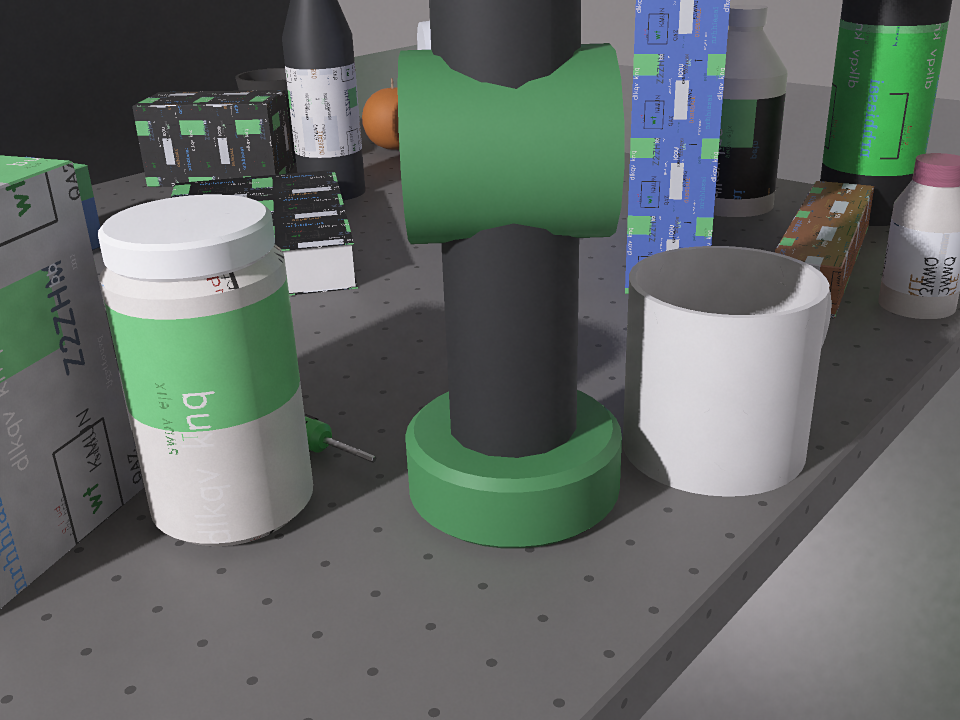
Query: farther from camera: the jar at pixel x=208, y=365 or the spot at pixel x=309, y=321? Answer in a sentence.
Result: Of the jar at pixel x=208, y=365 and the spot at pixel x=309, y=321, the one sitting further away is the spot at pixel x=309, y=321.
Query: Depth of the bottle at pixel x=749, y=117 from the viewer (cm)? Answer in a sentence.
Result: The picture puts the bottle at pixel x=749, y=117 at a depth of 76.2 centimeters.
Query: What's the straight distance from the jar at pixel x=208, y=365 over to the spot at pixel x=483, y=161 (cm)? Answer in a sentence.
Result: The direct distance between the jar at pixel x=208, y=365 and the spot at pixel x=483, y=161 works out to 13.2 centimeters.
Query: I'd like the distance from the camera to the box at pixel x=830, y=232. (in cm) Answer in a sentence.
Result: In camera coordinates, the box at pixel x=830, y=232 has a depth of 65.5 centimeters.
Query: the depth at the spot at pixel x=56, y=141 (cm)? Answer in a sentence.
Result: The depth at the spot at pixel x=56, y=141 is 100.8 centimeters.
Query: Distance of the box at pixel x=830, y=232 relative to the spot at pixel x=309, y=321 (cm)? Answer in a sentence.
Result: The distance of the spot at pixel x=309, y=321 from the box at pixel x=830, y=232 is about 35.2 centimeters.
